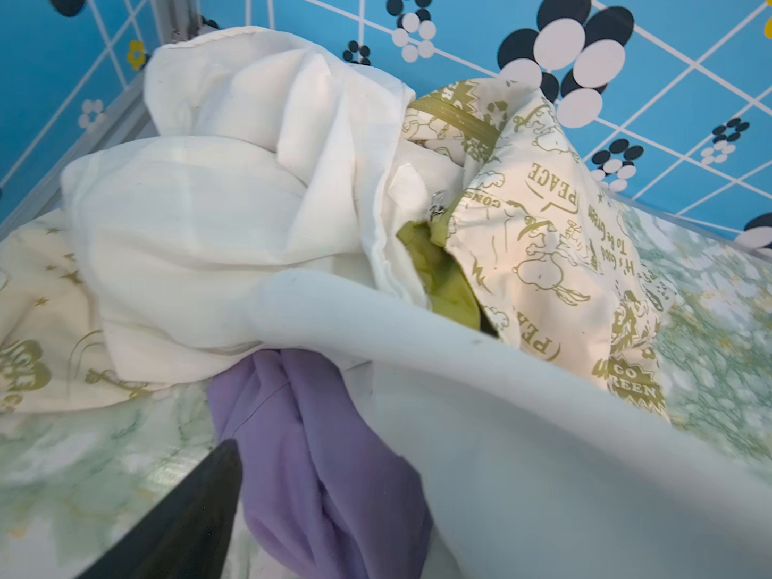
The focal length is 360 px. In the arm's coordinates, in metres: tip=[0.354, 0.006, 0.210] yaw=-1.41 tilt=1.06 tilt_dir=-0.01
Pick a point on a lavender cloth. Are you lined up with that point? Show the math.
Lavender cloth: at (337, 515)
Going straight down, the gripper lands at: (305, 485)
Gap right in the image ≈ 0.022 m
Gap up in the image ≈ -0.016 m
Image right, in the arm's axes = (cos(yaw), sin(yaw)) = (cos(-1.41), sin(-1.41)) = (0.160, -0.987)
Image up, in the arm's axes = (-sin(yaw), cos(yaw)) = (0.987, 0.160)
Move = gap right · image right + gap up · image up = 0.022 · (0.160, -0.987) + (-0.016) · (0.987, 0.160) = (-0.012, -0.024) m
Goal = tip + move = (0.354, 0.006) + (-0.012, -0.024) = (0.342, -0.018) m
Length of the move = √((-0.012)² + (-0.024)²) = 0.027 m
Lined up (within 0.02 m)? 0.027 ≥ 0.02, so no
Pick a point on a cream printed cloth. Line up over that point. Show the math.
Cream printed cloth: at (539, 242)
Going straight down, the gripper lands at: (305, 485)
Gap right in the image ≈ 0.124 m
Gap up in the image ≈ 0.125 m
Image right, in the arm's axes = (cos(yaw), sin(yaw)) = (cos(-1.41), sin(-1.41)) = (0.160, -0.987)
Image up, in the arm's axes = (-sin(yaw), cos(yaw)) = (0.987, 0.160)
Move = gap right · image right + gap up · image up = 0.124 · (0.160, -0.987) + 0.125 · (0.987, 0.160) = (0.143, -0.102) m
Goal = tip + move = (0.354, 0.006) + (0.143, -0.102) = (0.497, -0.096) m
Length of the move = √(0.143² + (-0.102)²) = 0.176 m
Lined up before the move (within 0.02 m)? 0.176 ≥ 0.02, so no
